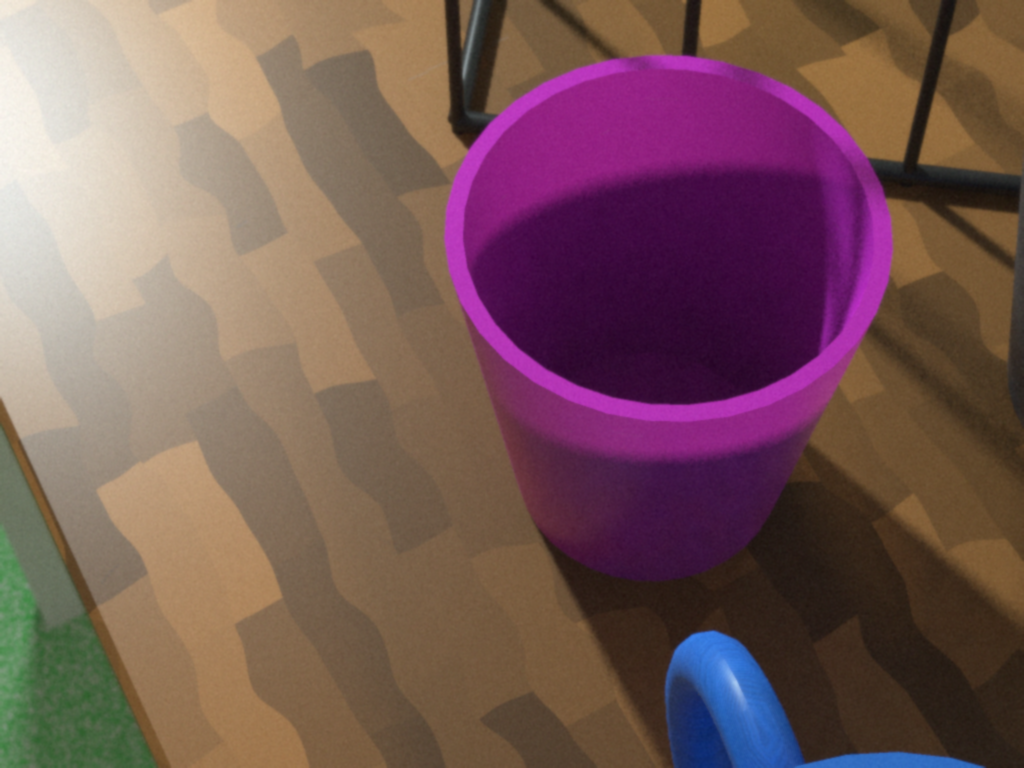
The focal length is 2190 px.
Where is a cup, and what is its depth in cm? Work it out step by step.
Location: (663, 299)
Edges: (526, 507), (757, 72)
Apparent span = sqrt((757 - 526)**2 + (507 - 72)**2) = 493 px
Actual span ~ 9.2 cm
Depth = focal length * actual span / apparent span = 2190 * 9.2 / 493 = 40.9 cm
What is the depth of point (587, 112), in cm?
38.2
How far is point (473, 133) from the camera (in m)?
0.47
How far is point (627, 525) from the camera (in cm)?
38.7
